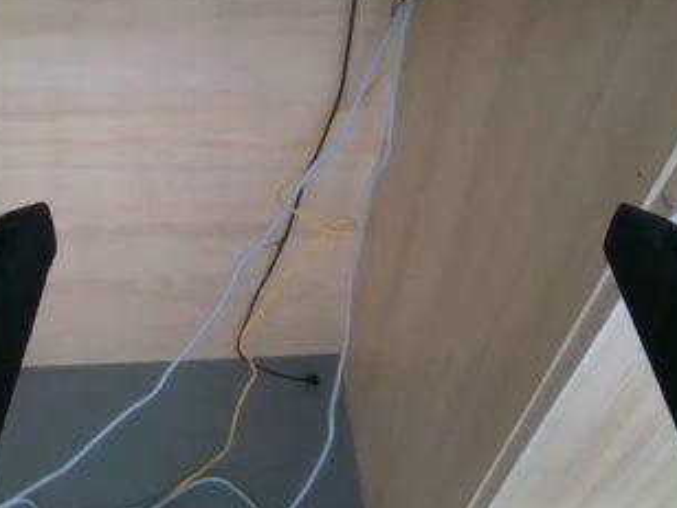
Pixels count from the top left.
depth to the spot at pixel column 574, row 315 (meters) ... 0.466
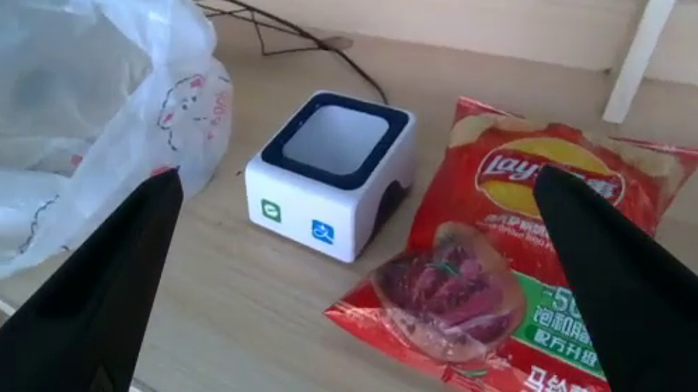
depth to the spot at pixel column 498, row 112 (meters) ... 0.363
